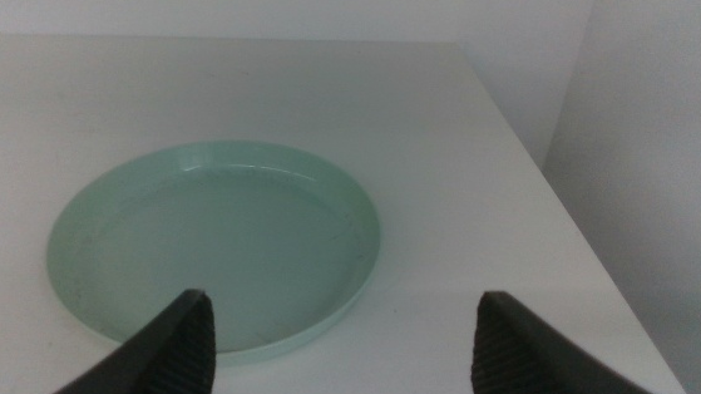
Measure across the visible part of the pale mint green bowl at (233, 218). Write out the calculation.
Physical span ≈ 18.3 cm
Opposite edges: (63, 212), (365, 280)
Span in pixels = √((365 − 63)² + (280 − 212)²) = 310 px
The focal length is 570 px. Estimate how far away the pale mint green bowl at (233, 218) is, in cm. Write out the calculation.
Depth = focal length × physical span ÷ span in pixels = 570 × 18.3 ÷ 310 = 33.6 cm
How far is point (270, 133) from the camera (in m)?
0.454
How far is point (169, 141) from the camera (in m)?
0.440
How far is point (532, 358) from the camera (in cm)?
9.1
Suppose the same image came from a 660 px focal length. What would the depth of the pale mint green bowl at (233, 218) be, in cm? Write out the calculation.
Depth = focal length × physical span ÷ span in pixels = 660 × 18.3 ÷ 310 = 39.0 cm
